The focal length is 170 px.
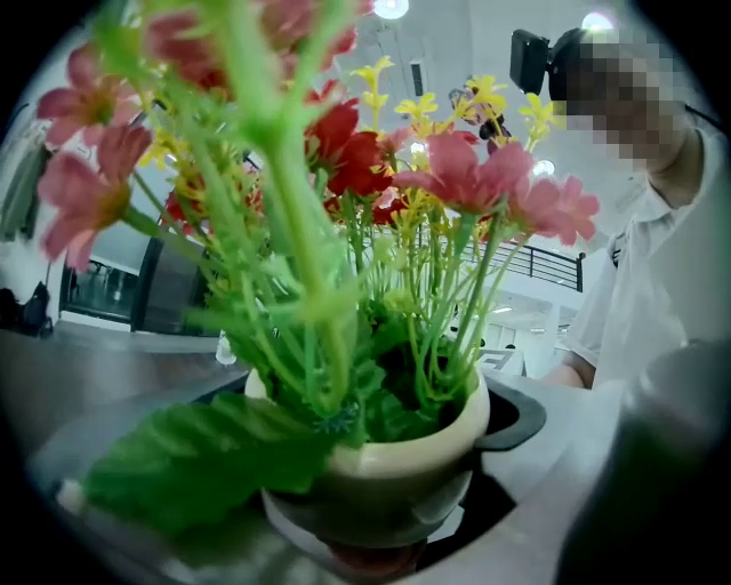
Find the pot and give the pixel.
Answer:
(400, 463)

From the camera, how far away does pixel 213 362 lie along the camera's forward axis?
1.476ft
